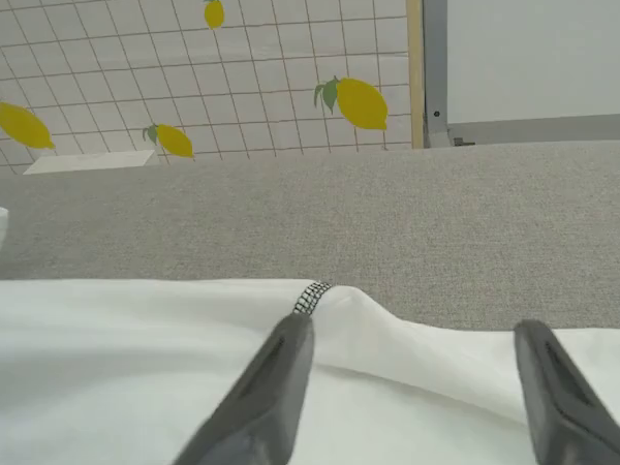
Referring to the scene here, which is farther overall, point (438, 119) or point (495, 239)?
point (438, 119)

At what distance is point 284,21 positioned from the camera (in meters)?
0.80

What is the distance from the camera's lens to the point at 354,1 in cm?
76.4

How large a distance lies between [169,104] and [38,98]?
0.22 metres

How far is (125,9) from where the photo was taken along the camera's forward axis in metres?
0.83

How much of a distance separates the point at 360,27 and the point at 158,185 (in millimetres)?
516

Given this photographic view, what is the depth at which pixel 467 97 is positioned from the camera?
0.99 m

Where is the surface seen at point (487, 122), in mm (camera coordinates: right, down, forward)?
(361, -225, 1014)

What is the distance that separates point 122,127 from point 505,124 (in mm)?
722

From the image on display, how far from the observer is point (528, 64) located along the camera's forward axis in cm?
93.6

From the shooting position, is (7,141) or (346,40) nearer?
(346,40)

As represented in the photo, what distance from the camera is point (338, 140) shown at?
89.6 centimetres

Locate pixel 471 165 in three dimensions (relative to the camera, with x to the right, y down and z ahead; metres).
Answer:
(0.115, -0.048, 0.353)

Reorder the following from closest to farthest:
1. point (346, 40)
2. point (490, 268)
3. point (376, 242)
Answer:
point (490, 268) → point (376, 242) → point (346, 40)

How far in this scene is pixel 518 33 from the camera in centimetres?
90.7

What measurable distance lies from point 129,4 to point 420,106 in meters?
0.46

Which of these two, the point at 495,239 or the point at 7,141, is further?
the point at 7,141

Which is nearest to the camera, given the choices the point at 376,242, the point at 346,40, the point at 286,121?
the point at 376,242

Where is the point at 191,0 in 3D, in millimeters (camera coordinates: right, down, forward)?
(-167, -335, 803)

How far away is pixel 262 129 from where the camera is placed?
0.91 metres

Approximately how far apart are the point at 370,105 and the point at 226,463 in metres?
0.82

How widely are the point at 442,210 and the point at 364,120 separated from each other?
0.58 m

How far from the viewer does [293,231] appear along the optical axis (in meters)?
0.31
